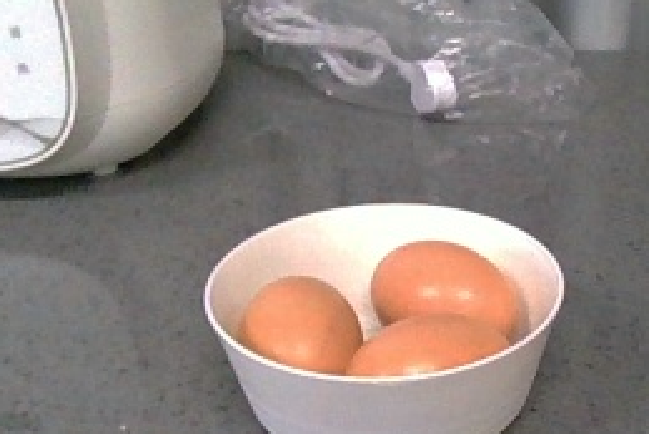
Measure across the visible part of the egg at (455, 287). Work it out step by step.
Actual span ≈ 5.3 cm
Edges: (372, 276), (516, 296)
Span in pixels = √((516 − 372)² + (296 − 276)²) = 145 px
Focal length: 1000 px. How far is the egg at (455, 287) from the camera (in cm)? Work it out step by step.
Depth = focal length × actual span / span in pixels = 1000 × 5.3 / 145 = 36.6 cm
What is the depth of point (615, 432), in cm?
33.9
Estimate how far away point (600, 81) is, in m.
0.67
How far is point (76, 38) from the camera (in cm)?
45.0
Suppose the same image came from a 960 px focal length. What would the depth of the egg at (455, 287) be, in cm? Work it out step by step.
Depth = focal length × actual span / span in pixels = 960 × 5.3 / 145 = 35.1 cm
